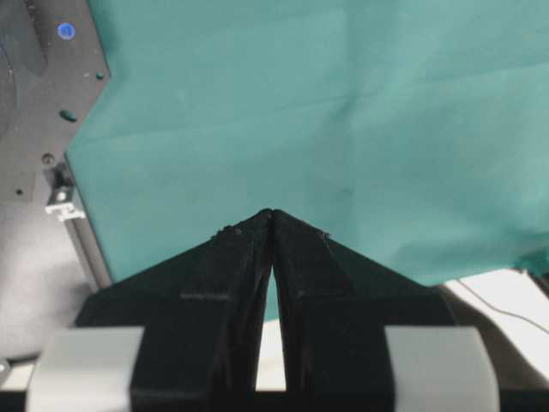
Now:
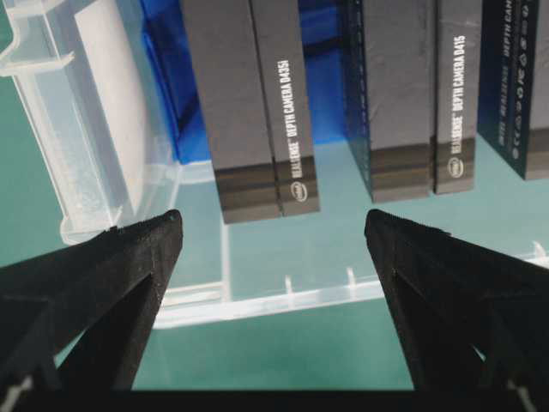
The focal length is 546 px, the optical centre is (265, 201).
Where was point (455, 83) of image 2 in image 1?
out of view
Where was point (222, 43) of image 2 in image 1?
out of view
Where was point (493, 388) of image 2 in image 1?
on the gripper
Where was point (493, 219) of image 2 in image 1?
out of view
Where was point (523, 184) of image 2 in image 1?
out of view
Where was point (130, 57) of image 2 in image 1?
out of view
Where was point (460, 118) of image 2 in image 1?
out of view
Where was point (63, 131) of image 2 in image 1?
out of view
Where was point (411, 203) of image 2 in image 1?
out of view
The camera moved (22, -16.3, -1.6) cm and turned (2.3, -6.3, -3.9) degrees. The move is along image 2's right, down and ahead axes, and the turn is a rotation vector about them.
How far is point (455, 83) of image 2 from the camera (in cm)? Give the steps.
Same point in image 1: out of view, so can't triangulate
Estimated depth ~ 26.2 cm
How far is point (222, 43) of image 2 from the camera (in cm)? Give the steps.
Same point in image 1: out of view, so can't triangulate
Estimated depth ~ 24.6 cm
